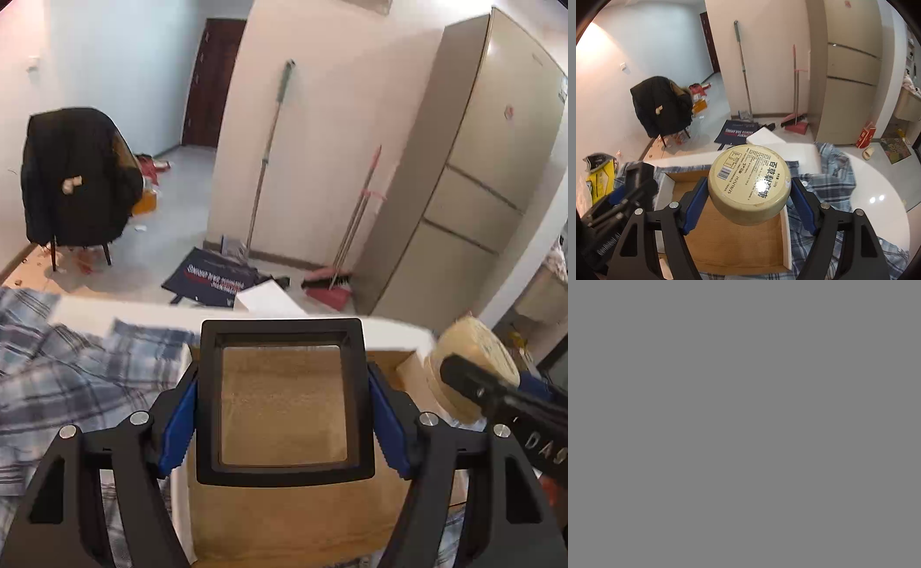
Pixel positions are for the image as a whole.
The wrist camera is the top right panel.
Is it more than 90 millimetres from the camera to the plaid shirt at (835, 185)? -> yep
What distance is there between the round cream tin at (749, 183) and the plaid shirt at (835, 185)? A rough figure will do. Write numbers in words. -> one hundred ninety-five millimetres
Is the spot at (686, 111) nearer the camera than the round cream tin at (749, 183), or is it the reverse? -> the round cream tin at (749, 183)
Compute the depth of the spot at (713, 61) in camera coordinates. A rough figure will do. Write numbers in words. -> three thousand four hundred eighty millimetres
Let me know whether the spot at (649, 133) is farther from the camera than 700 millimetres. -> yep
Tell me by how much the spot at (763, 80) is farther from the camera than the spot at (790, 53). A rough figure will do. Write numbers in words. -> two hundred fifty-six millimetres
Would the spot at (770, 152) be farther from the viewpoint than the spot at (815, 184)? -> nope
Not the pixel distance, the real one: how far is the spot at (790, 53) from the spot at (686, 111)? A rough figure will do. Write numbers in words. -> one thousand one hundred ninety-nine millimetres
